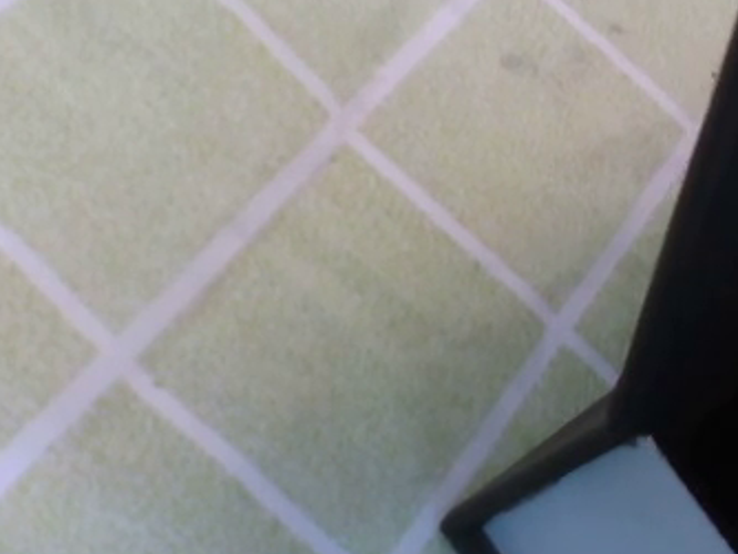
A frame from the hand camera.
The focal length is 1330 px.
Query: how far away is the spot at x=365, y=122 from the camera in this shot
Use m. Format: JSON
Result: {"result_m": 0.176}
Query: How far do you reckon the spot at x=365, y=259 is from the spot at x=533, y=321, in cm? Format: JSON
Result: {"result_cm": 2.5}
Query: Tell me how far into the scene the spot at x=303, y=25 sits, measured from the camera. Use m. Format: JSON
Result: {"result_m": 0.178}
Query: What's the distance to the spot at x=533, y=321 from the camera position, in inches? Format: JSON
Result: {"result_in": 6.9}
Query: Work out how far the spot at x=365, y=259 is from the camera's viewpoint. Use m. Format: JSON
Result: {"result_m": 0.167}
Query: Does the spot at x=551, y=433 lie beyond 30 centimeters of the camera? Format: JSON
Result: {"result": false}
